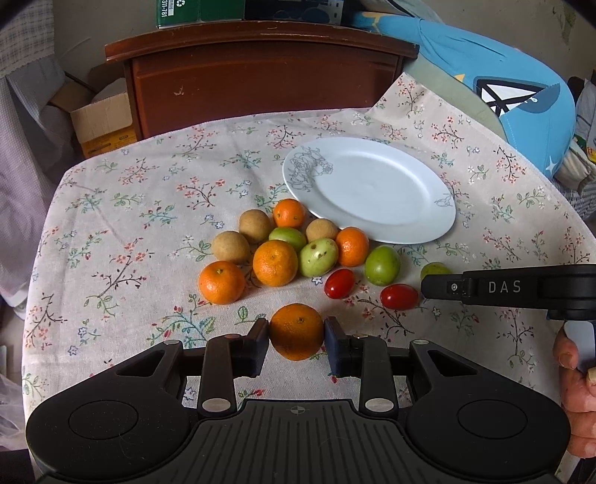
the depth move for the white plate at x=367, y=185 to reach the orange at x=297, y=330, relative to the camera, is closer
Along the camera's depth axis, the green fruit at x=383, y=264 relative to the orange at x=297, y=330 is farther.
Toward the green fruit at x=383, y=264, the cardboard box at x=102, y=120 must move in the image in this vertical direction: down.
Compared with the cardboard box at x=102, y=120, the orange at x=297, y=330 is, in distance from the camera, closer.
